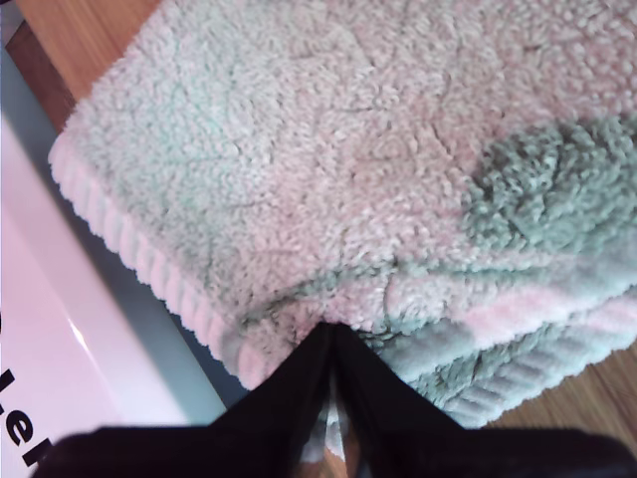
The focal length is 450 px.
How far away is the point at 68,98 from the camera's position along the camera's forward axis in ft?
0.54

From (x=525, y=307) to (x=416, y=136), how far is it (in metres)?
0.05

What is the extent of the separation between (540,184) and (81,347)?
0.539ft

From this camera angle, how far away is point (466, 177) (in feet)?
0.35

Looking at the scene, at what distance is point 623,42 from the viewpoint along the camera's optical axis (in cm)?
9.6

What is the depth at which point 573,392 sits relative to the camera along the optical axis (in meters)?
0.11

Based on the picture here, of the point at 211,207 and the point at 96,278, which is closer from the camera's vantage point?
the point at 211,207

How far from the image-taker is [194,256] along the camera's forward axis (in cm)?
13.3

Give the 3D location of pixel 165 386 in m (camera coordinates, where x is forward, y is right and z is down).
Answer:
(0.165, -0.058, 0.053)

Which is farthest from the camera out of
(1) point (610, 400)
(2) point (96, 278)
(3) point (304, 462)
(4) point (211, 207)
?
(2) point (96, 278)

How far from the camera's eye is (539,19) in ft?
0.33

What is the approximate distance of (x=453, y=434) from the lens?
0.183 feet

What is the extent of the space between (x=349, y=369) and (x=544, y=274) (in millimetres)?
50

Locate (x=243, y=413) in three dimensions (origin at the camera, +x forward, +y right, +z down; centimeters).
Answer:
(8.2, -1.5, 3.1)

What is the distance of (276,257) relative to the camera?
12.5 centimetres

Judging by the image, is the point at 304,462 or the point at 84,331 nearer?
the point at 304,462

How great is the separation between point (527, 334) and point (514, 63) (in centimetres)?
6.3

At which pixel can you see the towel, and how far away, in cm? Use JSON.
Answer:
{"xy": [348, 149], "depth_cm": 11.9}
